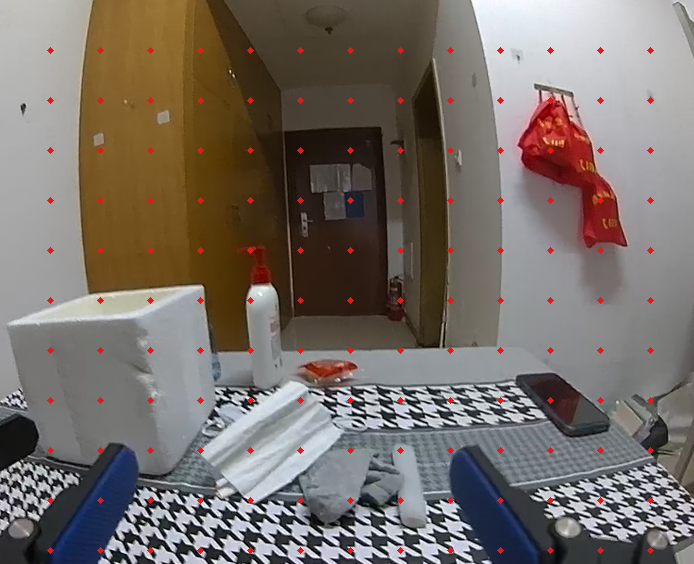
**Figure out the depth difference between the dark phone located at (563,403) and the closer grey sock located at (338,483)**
5.4 in

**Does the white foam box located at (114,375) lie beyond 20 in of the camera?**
no

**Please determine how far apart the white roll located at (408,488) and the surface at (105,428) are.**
11.2 in

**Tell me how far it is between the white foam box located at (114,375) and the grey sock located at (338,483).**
8.5 in

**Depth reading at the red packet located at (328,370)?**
20.5 in

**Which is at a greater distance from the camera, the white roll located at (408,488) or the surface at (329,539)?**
the white roll located at (408,488)

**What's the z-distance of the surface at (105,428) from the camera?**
11.1 in

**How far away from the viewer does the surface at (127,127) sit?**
55.6 in

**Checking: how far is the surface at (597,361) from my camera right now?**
56.1 in

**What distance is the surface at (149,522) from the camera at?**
9.0 in

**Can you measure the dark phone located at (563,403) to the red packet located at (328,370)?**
13.0 in

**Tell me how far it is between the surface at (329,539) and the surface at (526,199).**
56.1 in

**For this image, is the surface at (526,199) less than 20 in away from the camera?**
no

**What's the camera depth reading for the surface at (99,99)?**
54.6 in

